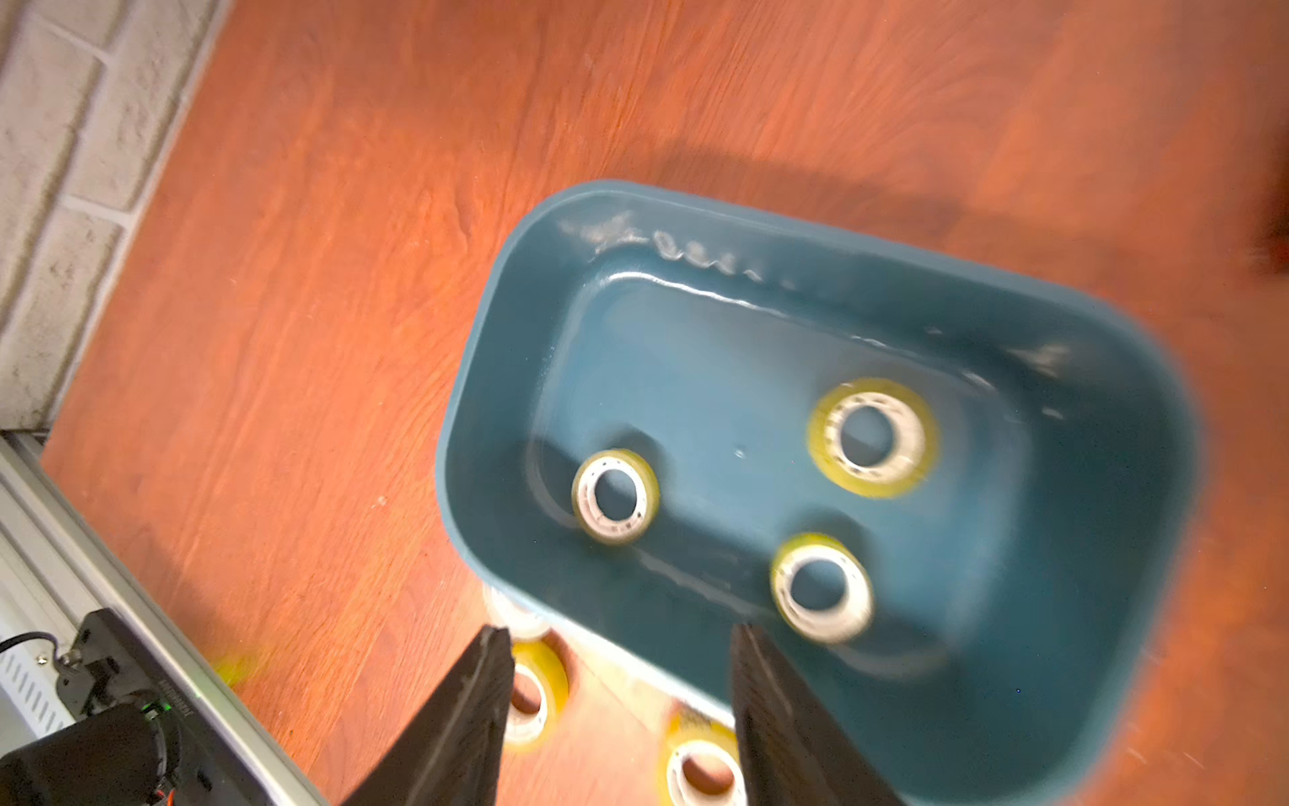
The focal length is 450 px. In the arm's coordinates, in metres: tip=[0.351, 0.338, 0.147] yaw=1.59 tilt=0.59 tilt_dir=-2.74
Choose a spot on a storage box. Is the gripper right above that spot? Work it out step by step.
Storage box: at (698, 327)
Going straight down, the gripper lands at: (696, 528)
Offset right in the image ~ 0.001 m
Offset up in the image ~ 0.095 m
Image right, in the arm's axes = (cos(yaw), sin(yaw)) = (cos(1.59), sin(1.59)) = (-0.019, 1.000)
Image up, in the arm's axes = (-sin(yaw), cos(yaw)) = (-1.000, -0.019)
Move = offset right * image right + offset up * image up = 0.001 * (-0.019, 1.000) + 0.095 * (-1.000, -0.019) = (-0.095, -0.001) m
Target = tip + move = (0.351, 0.338) + (-0.095, -0.001) = (0.256, 0.337) m
Length of the move = sqrt((-0.095)**2 + (-0.001)**2) = 0.095 m
Lined up (within 0.02 m)? 0.095 >= 0.02, so no
